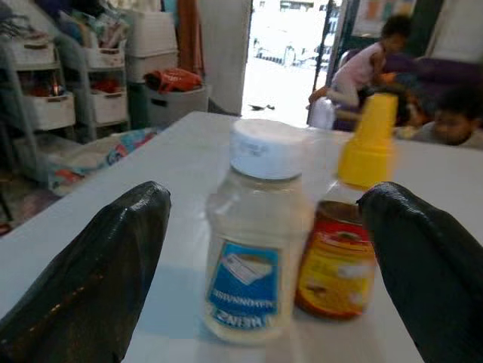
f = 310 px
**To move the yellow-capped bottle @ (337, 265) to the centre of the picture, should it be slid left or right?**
left

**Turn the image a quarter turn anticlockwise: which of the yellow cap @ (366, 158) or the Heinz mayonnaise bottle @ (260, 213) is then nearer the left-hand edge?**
the yellow cap

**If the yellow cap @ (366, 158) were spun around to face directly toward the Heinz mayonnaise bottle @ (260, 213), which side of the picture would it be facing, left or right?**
left

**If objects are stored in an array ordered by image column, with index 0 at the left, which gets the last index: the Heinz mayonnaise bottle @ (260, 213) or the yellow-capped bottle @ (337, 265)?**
the yellow-capped bottle

